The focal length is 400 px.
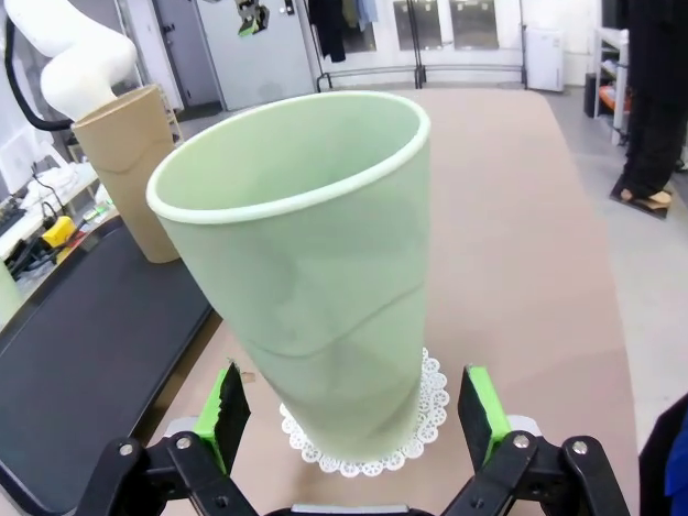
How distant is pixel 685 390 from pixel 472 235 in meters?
1.244

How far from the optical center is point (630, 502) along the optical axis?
13.3 centimetres

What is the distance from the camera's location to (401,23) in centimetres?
325.6

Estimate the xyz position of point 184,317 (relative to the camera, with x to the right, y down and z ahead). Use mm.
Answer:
(-125, 46, 293)

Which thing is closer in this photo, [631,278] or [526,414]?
[526,414]

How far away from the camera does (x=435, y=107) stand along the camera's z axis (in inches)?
22.67

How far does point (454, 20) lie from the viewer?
122.24 inches

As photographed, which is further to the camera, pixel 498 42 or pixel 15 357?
pixel 498 42

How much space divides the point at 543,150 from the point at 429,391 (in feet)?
1.117

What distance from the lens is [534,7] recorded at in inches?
108.73

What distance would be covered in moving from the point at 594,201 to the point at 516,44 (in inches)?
84.64

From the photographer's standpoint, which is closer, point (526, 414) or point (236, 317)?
point (236, 317)

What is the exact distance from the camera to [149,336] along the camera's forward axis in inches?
11.15

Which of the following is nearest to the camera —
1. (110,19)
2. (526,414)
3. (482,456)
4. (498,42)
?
(482,456)

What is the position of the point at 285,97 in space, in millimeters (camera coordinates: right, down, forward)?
(-619, -1700, 3972)

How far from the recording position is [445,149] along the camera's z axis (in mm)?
452

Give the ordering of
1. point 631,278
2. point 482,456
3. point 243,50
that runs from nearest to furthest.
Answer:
point 482,456 < point 631,278 < point 243,50

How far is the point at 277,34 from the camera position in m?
3.516

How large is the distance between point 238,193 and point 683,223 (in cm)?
219.8

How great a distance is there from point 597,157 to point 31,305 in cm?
266.5

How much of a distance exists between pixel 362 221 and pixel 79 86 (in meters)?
0.692

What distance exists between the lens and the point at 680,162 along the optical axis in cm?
179.7

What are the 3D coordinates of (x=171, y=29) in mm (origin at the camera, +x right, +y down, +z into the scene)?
(-2098, -2782, 3983)
